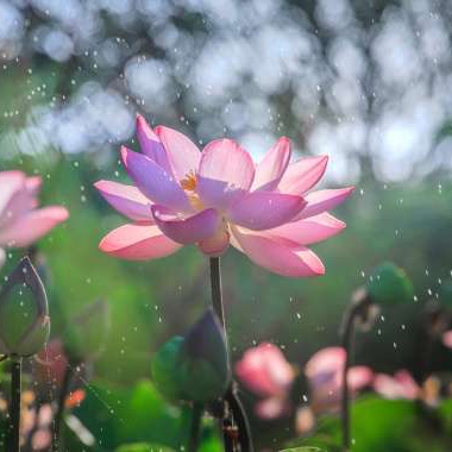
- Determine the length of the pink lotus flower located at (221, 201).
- 0.192 meters
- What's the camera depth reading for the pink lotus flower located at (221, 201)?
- 0.826 meters
